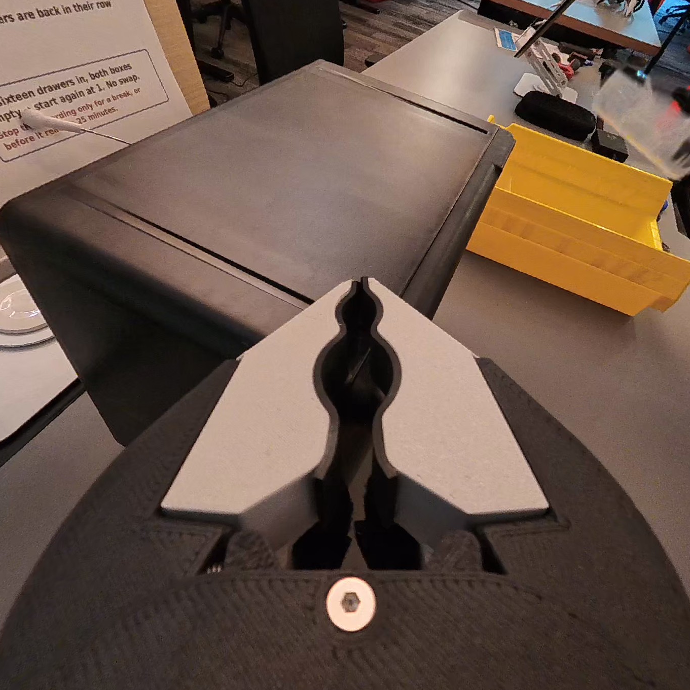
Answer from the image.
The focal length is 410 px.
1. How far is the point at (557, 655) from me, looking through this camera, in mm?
~47 mm
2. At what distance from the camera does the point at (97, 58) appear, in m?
~0.257 m
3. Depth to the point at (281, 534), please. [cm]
~7.3 cm
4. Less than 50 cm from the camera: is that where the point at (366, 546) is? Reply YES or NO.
YES
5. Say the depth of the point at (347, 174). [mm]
~205 mm
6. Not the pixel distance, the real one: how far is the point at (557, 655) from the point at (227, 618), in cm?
~3.8 cm
